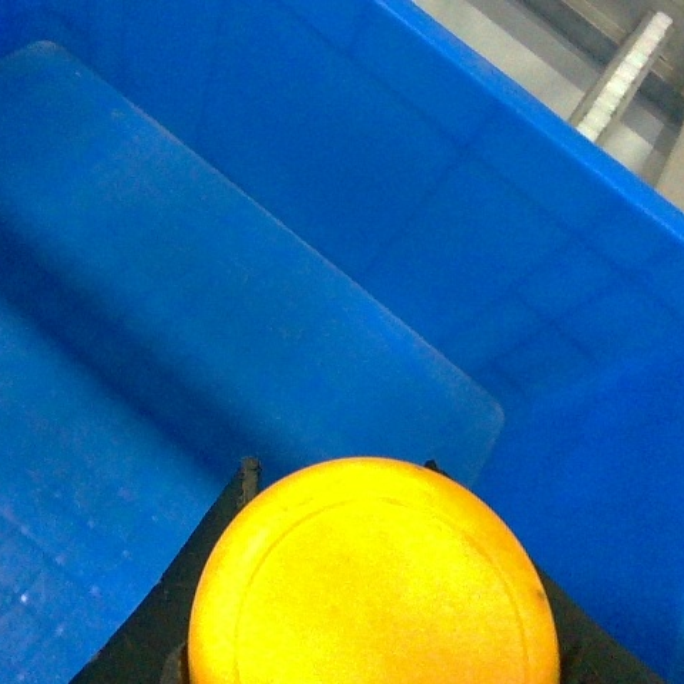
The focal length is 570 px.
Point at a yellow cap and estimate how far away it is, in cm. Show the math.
Location: (378, 576)
Opposite edges: (203, 570), (536, 570)
Size in the image = 536 − 203 = 333 px
True size ≈ 4.0 cm
Distance from the camera = focal length × true size ÷ size in the image = 570 × 4.0 ÷ 333 = 6.8 cm
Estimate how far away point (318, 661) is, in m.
0.060
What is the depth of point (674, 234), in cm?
23.0
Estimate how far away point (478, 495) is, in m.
0.324
